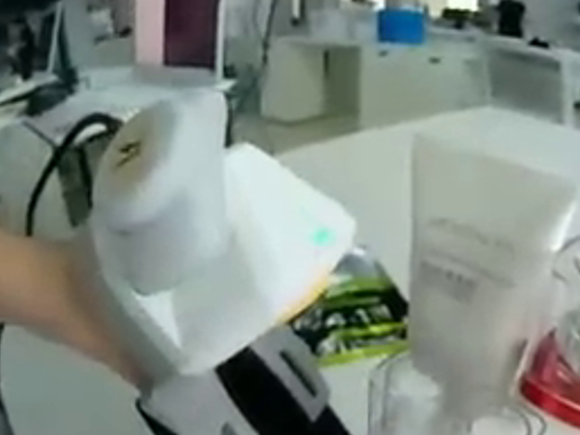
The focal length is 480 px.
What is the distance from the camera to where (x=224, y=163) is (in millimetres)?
137

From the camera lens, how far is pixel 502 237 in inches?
5.45

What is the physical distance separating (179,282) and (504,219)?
98 mm

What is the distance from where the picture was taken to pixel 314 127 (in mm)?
3685

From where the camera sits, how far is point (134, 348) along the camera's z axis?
0.484 ft

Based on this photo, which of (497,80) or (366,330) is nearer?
(366,330)

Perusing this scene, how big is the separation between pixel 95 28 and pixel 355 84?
2.953 meters

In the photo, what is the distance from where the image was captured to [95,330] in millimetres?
156

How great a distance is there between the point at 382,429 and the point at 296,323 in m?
0.225

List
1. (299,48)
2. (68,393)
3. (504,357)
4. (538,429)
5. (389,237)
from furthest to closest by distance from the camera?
(299,48), (389,237), (68,393), (504,357), (538,429)

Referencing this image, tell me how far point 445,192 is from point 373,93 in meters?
3.055

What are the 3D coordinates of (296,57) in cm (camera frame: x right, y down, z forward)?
(2.1, -127.8, 365.9)

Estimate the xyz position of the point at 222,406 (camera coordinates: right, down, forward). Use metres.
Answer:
(-0.026, 0.069, 0.166)

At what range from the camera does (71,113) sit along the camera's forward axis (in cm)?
69.4

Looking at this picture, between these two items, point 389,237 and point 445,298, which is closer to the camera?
point 445,298

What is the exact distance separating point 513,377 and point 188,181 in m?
0.119

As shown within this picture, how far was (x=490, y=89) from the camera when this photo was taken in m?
2.041

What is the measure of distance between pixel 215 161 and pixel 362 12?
139.57 inches

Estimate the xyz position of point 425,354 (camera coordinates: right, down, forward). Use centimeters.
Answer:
(5.1, 5.2, 17.1)

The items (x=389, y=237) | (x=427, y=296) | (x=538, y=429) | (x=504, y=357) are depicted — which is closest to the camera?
(x=538, y=429)

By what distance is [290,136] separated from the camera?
354.5 centimetres

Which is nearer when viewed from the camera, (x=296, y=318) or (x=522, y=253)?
(x=522, y=253)

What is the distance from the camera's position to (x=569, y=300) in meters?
0.127
